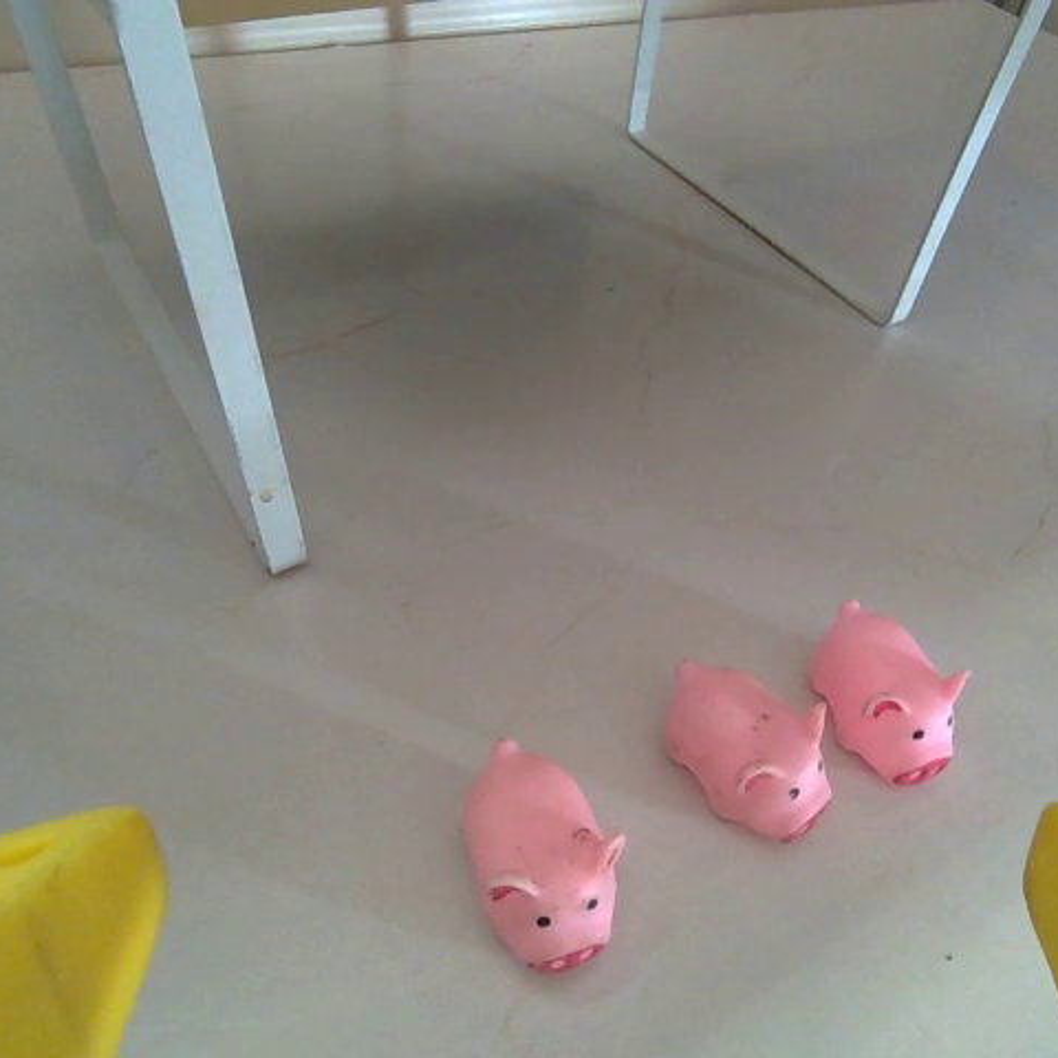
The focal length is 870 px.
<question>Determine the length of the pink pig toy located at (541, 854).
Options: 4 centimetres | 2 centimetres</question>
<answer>4 centimetres</answer>
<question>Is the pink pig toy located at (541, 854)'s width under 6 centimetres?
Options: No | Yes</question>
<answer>Yes</answer>
